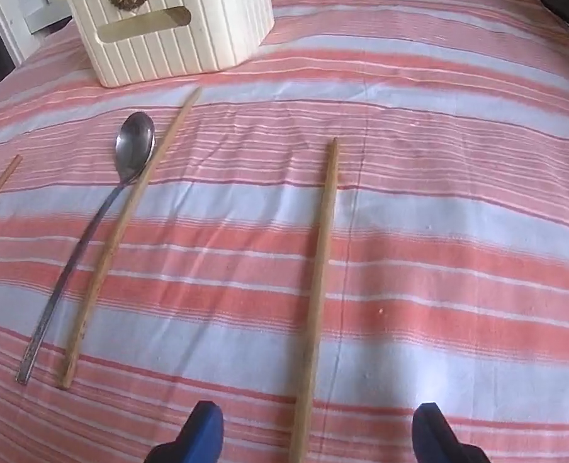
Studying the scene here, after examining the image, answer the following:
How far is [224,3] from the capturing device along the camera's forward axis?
10.46 inches

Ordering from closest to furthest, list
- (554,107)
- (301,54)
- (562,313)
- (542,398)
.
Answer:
1. (542,398)
2. (562,313)
3. (554,107)
4. (301,54)

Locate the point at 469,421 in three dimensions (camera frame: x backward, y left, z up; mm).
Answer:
(-116, -68, -67)

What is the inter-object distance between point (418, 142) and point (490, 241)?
0.078m

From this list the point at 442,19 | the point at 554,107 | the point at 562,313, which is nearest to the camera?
the point at 562,313

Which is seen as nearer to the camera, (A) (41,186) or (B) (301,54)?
(A) (41,186)

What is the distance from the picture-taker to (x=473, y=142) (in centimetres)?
21.2

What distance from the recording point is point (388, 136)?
222 mm

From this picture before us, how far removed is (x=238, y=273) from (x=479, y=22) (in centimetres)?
37.7

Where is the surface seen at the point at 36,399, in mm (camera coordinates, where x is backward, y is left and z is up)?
(-145, 122, -73)

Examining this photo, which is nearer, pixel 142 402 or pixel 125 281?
pixel 142 402

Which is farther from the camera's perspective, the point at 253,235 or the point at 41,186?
the point at 41,186

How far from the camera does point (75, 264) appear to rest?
0.636 ft

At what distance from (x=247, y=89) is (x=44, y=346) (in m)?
0.219

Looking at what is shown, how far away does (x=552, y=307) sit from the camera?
13.9cm

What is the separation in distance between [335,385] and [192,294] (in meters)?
0.076

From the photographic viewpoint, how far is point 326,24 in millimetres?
342

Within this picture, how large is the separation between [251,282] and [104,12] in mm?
277

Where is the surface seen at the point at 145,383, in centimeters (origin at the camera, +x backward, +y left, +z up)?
(-14.5, 5.9, -6.0)

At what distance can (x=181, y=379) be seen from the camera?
14.4 cm

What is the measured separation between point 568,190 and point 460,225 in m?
0.083

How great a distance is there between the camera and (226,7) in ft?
0.883

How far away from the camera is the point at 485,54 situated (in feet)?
0.944
